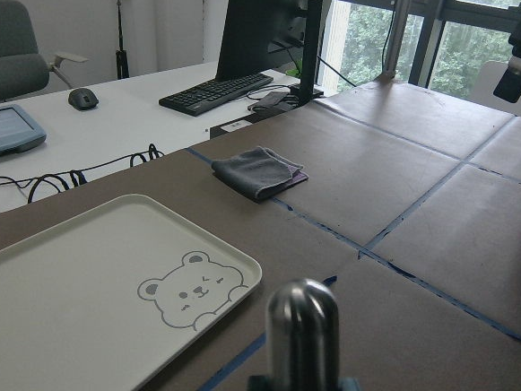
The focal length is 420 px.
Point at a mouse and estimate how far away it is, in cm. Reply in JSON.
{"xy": [82, 98], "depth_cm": 117.5}
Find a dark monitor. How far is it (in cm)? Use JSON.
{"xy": [274, 5], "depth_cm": 105.5}
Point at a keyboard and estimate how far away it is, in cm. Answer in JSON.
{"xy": [214, 91], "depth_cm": 131.7}
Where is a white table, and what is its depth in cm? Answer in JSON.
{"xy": [120, 126], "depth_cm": 108.8}
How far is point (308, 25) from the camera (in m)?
1.156
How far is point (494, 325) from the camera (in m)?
0.481
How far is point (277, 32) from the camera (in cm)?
113.5
